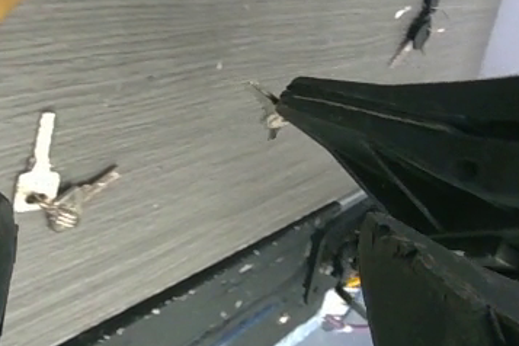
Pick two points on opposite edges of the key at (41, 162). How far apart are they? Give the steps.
True size ≈ 4.0 cm
Edge pixels: (33, 209), (50, 112)
Size in pixels = √((50 - 33)² + (209 - 112)²) = 98 px
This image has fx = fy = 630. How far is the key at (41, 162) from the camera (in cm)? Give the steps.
Distance from the camera = focal length × true size / size in pixels = 630 × 4.0 / 98 = 25.7 cm
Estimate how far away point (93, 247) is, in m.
0.293
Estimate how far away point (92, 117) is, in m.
0.263
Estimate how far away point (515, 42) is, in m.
0.728
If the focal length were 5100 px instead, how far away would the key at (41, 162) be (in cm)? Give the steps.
Distance from the camera = focal length × true size / size in pixels = 5100 × 4.0 / 98 = 208.2 cm
